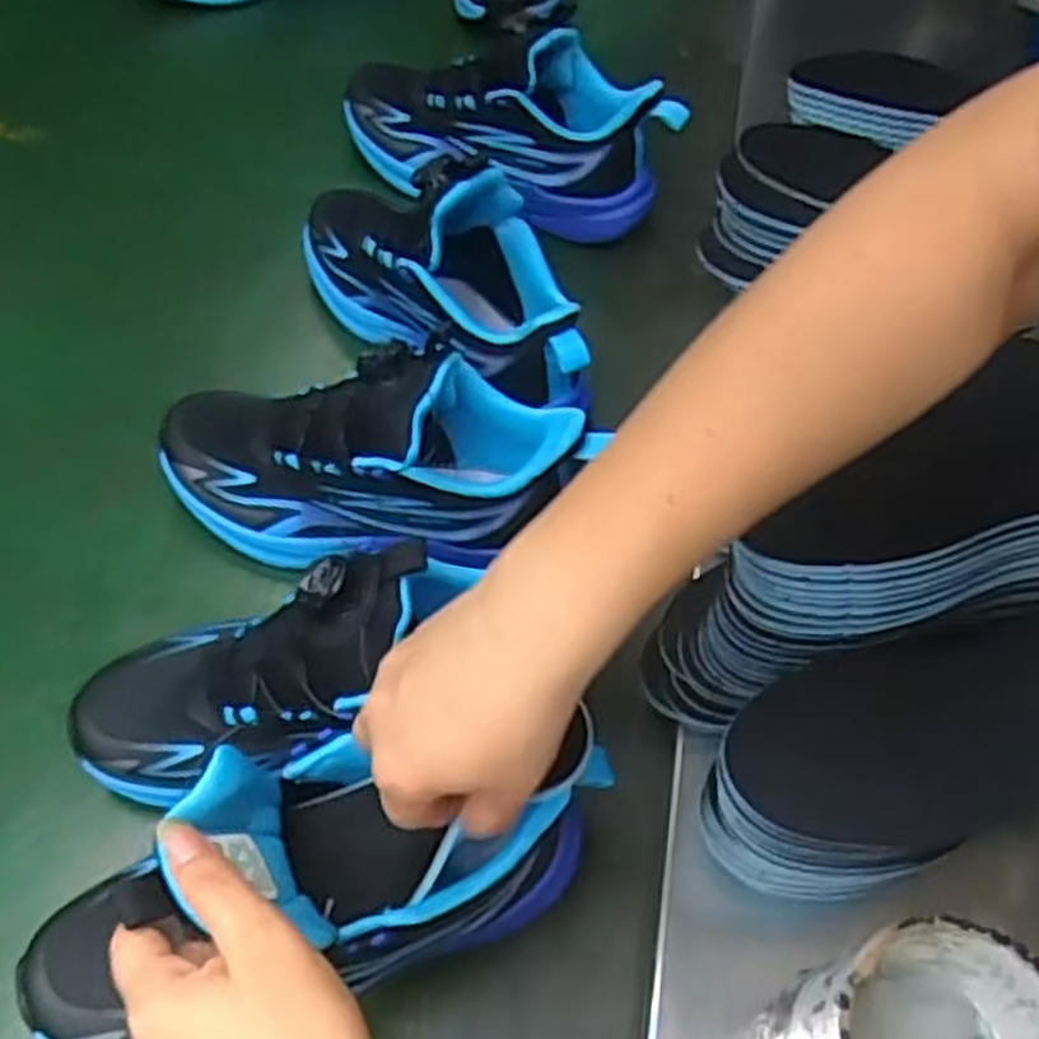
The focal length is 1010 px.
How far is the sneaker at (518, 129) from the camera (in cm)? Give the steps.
Edge pixels: (345, 91), (654, 178)
Real size across the line of sight ≈ 22.4 cm
Size in the image = √((654 − 345)² + (178 − 91)²) = 321 px
Depth = focal length × real size / size in the image = 1010 × 22.4 / 321 = 70.5 cm
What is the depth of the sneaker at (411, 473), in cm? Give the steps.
Edge pixels: (158, 458), (610, 438)
Real size across the line of sight ≈ 23.7 cm
Size in the image = √((610 − 158)² + (458 − 438)²) = 452 px
Depth = focal length × real size / size in the image = 1010 × 23.7 / 452 = 53.0 cm
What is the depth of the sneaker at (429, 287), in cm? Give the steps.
Edge pixels: (302, 236), (588, 346)
Real size across the line of sight ≈ 18.3 cm
Size in the image = √((588 − 302)² + (346 − 236)²) = 306 px
Depth = focal length × real size / size in the image = 1010 × 18.3 / 306 = 60.4 cm
